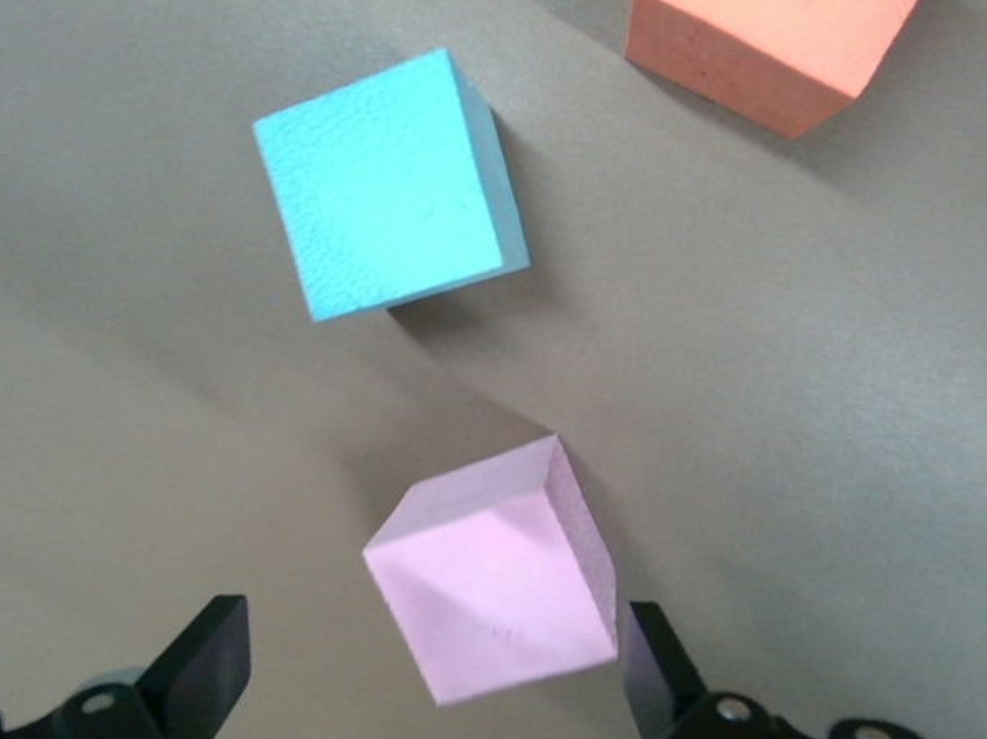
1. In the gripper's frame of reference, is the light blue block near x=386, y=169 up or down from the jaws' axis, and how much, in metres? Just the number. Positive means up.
0.122
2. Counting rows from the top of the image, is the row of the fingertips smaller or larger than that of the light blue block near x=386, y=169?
larger
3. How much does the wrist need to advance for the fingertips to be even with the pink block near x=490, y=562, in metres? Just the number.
0.032
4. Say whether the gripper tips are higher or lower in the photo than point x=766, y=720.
higher
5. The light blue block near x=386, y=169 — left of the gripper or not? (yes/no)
yes
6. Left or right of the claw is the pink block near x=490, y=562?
right
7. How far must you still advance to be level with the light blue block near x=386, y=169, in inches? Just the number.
0.9
